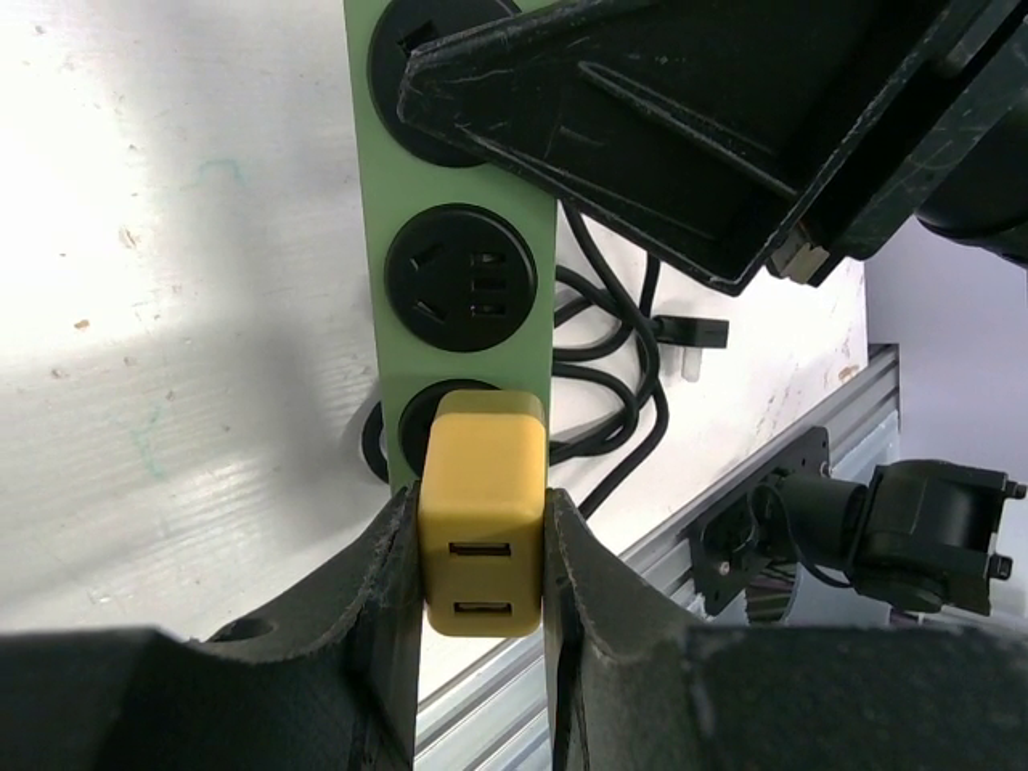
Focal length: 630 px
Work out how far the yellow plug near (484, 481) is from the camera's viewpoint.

The depth is 12.4 cm.

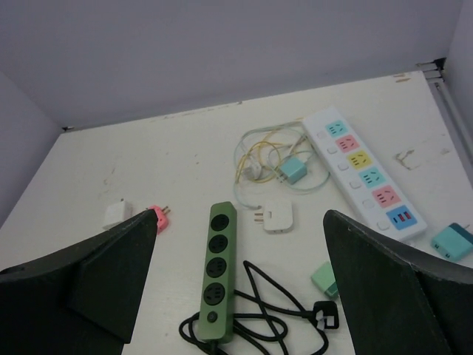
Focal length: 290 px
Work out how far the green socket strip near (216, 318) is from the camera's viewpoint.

The depth is 43.2 cm.

